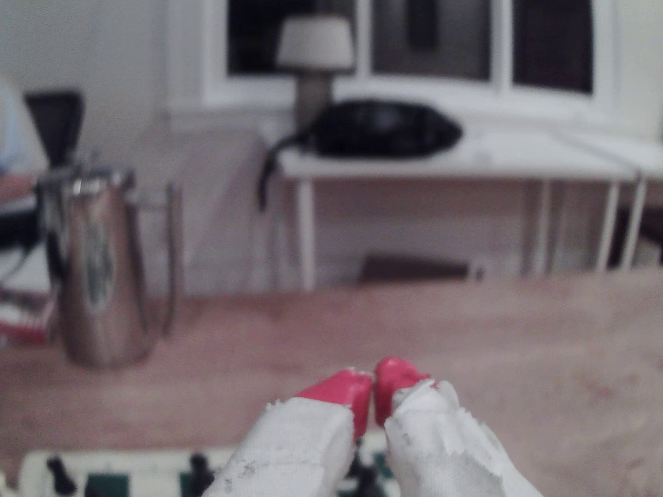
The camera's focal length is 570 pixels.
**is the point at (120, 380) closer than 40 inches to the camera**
Yes.

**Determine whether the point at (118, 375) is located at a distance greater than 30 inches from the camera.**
No.

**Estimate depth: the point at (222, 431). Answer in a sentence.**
In camera coordinates, the point at (222, 431) has a depth of 16.2 inches.

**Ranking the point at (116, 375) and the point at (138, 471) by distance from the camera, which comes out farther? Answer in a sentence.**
Between the point at (116, 375) and the point at (138, 471), the greater distance from the camera belongs to the point at (116, 375).

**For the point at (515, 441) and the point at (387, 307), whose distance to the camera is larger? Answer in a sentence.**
Given the point at (515, 441) and the point at (387, 307), the farther one from the lens is the point at (387, 307).

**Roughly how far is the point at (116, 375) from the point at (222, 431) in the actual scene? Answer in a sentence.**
From the point at (116, 375) to the point at (222, 431) it is 4.8 inches.

